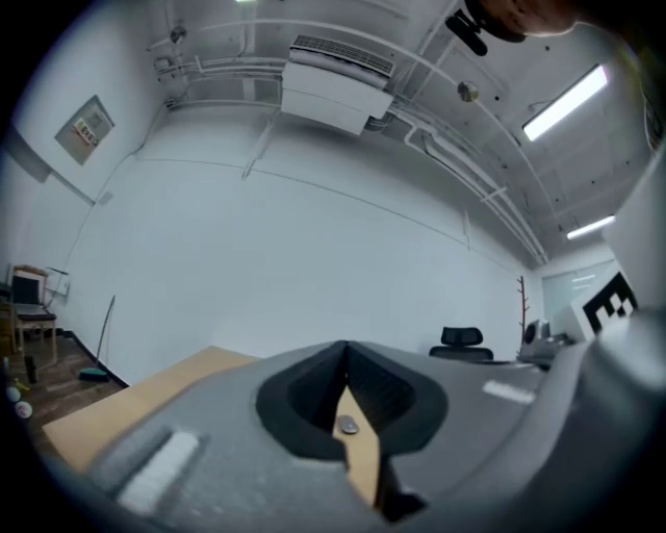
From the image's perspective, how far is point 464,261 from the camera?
4.976 feet

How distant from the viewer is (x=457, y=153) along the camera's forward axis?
1058 millimetres

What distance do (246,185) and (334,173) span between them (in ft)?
2.461

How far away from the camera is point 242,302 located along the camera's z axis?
0.875 m

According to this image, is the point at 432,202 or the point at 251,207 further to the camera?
the point at 432,202

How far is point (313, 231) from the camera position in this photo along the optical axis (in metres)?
1.107

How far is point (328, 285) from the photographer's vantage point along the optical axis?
1.047 meters

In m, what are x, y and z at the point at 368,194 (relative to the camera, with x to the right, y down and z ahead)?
(0.290, -0.632, 1.328)

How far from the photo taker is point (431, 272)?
132.7 centimetres

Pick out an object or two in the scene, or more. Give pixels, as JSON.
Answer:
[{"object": "mouse", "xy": [349, 424]}]

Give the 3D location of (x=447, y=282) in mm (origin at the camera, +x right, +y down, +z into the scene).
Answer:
(1101, 181, 1363)

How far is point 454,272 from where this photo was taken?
1424 millimetres

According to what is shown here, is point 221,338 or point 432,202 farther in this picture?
point 432,202

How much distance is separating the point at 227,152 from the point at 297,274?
49.66 inches

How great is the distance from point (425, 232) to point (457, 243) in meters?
0.538

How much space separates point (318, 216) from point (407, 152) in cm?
162.1

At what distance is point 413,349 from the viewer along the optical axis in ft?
3.648
